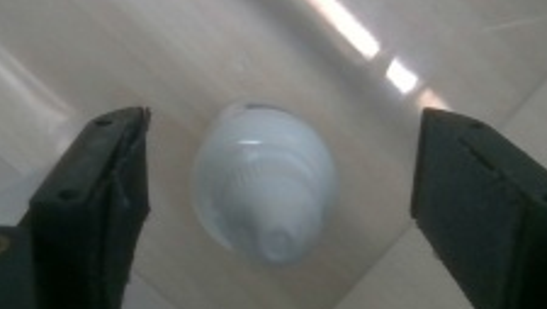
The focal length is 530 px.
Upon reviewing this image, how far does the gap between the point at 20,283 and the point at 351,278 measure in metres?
0.129

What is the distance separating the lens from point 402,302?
0.578 ft

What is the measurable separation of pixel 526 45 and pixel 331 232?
0.273ft

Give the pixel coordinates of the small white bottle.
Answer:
(263, 183)

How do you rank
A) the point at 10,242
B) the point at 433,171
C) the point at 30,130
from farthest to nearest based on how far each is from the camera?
the point at 30,130, the point at 433,171, the point at 10,242

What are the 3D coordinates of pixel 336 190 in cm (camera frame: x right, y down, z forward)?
(1.9, 1.1, 16.5)

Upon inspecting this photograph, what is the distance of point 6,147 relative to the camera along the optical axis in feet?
0.510

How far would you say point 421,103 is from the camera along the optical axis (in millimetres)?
166

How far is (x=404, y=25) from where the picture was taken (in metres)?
0.161

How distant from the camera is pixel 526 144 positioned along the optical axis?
171 mm

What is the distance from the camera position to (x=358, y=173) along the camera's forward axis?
167 millimetres

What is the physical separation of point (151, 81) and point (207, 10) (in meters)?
0.027

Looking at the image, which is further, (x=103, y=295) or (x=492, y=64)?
(x=492, y=64)

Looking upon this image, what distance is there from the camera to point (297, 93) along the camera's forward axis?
161mm

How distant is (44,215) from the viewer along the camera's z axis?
6.8 cm

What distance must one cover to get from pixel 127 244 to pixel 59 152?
0.083 meters

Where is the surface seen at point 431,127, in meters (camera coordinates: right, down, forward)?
(0.030, -0.005, 0.102)

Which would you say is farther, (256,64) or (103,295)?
(256,64)
